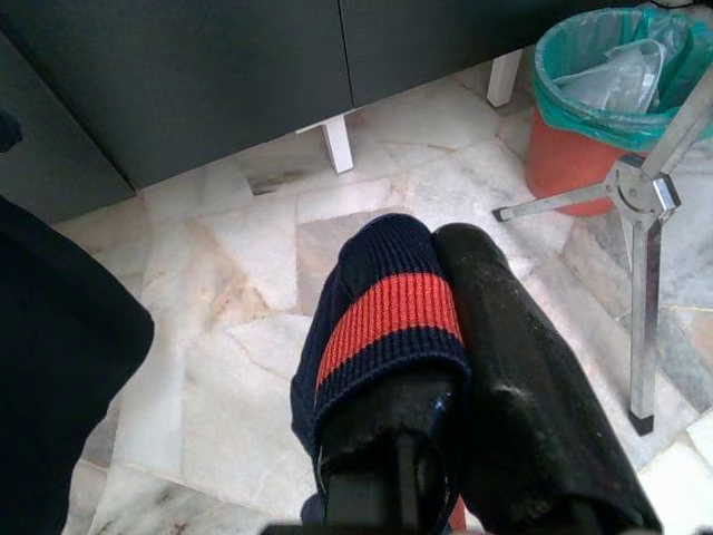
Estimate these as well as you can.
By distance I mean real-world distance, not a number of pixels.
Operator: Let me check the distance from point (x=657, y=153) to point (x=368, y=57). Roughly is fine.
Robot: 0.39 m
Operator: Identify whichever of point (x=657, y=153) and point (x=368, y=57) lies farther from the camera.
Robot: Point (x=368, y=57)
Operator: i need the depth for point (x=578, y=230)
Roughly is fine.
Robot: 0.79 m
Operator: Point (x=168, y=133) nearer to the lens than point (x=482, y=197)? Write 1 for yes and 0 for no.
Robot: 1
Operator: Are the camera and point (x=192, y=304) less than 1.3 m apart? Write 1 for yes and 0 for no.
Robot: 1
